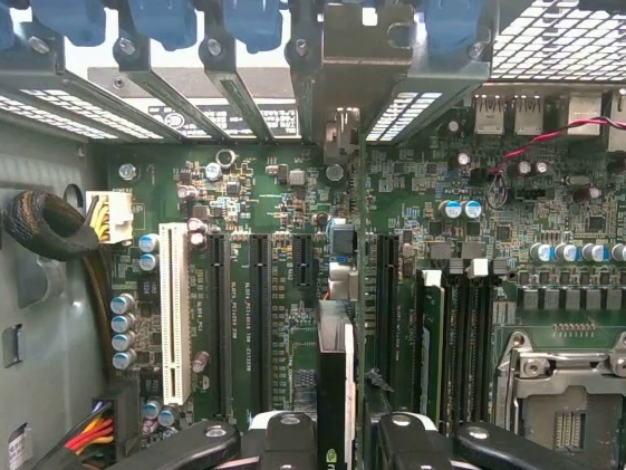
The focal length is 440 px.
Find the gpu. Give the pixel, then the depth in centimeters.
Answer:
(336, 422), 12.1 centimeters

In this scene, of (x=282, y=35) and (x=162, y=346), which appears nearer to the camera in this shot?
(x=282, y=35)

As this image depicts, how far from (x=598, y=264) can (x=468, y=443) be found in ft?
0.54

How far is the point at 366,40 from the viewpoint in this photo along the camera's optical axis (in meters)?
0.10

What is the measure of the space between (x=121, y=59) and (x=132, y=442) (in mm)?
177

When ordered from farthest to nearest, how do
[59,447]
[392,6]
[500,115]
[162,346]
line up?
[162,346]
[500,115]
[59,447]
[392,6]

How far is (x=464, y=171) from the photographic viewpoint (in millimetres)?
212

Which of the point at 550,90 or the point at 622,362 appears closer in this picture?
the point at 550,90

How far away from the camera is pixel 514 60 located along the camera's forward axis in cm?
15.3

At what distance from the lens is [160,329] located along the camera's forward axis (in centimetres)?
21.7

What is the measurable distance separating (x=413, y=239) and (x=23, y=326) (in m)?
0.17

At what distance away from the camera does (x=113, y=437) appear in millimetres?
195

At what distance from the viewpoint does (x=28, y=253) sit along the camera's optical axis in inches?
6.57

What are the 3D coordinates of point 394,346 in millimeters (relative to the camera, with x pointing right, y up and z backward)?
(40, -55, -214)

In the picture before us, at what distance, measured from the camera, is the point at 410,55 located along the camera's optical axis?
0.333 feet

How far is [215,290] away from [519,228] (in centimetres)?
15.2

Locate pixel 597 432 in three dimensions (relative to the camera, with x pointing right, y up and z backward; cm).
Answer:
(14.6, -10.1, -21.8)

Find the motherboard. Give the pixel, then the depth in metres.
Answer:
(519, 198), 0.212 metres

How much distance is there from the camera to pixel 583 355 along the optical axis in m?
0.21
